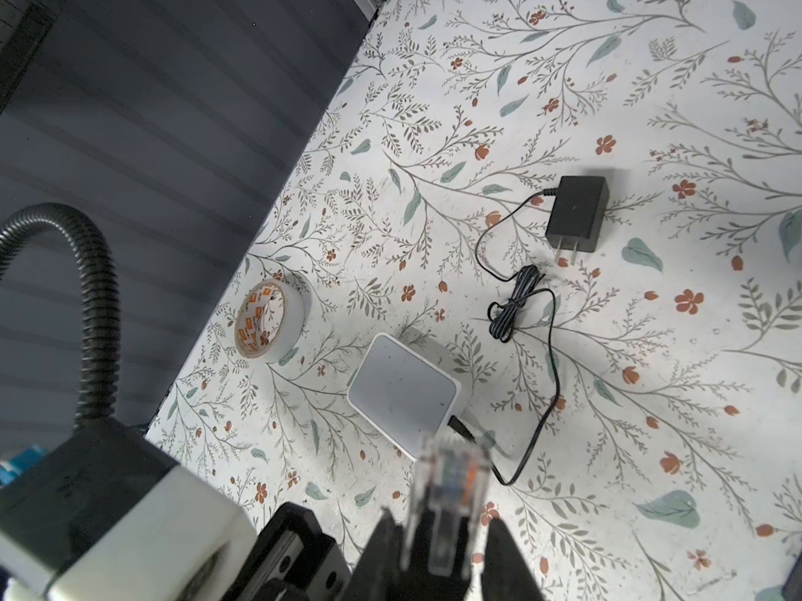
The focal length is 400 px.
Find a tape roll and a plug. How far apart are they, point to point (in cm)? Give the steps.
Tape roll: pixel (272, 330), depth ≈ 48.7 cm
Plug: pixel (583, 191), depth ≈ 30.7 cm
Difference across the image ≈ 33.0 cm
Depth difference = 48.7 - 30.7 = 18.0 cm
Distance = sqrt(difference across the image^2 + depth difference^2) = sqrt(33.0^2 + 18.0^2) = 37.6 cm
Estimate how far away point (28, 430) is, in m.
0.527
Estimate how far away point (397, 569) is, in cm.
7.7
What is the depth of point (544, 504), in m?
0.283
